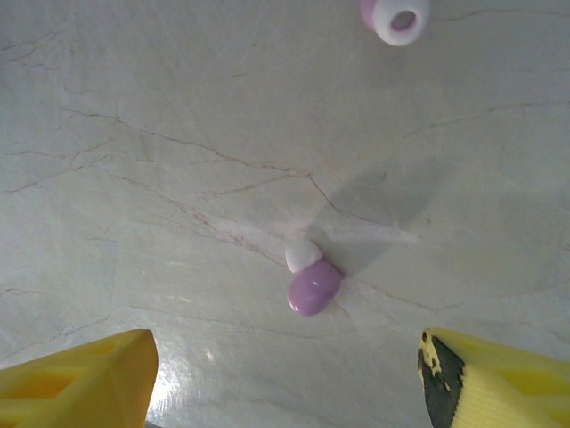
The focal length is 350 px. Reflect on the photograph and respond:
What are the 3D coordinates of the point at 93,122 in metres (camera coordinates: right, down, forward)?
(-0.074, -0.037, 0.137)

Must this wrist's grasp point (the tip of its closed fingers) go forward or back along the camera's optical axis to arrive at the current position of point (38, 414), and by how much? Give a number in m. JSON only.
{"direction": "back", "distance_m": 0.037}

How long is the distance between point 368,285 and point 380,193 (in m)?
0.035

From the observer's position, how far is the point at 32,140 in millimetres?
153

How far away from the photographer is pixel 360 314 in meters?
0.129

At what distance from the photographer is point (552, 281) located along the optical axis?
101mm

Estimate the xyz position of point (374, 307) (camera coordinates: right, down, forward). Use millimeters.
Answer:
(34, 33, 126)

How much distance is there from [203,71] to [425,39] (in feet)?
0.218

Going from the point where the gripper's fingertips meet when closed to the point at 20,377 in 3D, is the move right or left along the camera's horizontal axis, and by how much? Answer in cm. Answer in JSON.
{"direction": "left", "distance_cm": 5.2}

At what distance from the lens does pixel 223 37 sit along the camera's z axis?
106mm

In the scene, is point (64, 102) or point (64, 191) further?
point (64, 191)

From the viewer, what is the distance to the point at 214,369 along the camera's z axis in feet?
0.569

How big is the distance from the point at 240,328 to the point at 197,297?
2.4cm

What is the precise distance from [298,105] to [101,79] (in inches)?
3.00

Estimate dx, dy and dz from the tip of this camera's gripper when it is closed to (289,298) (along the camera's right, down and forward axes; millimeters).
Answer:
(2, -4, 39)

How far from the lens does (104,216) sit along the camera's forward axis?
15.6 cm

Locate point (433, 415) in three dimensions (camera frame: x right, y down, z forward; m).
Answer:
(0.038, 0.050, 0.086)

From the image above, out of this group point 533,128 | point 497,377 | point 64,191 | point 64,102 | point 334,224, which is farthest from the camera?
point 64,191

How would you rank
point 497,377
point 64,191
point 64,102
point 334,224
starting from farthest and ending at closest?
point 64,191 > point 64,102 > point 334,224 > point 497,377

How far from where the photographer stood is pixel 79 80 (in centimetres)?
13.1

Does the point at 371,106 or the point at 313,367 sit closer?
the point at 371,106

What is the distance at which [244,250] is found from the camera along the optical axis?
136mm

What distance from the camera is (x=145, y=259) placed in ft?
0.521

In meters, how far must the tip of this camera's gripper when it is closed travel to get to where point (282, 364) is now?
0.069

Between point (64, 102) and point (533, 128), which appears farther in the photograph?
point (64, 102)

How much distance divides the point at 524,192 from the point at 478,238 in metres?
0.018
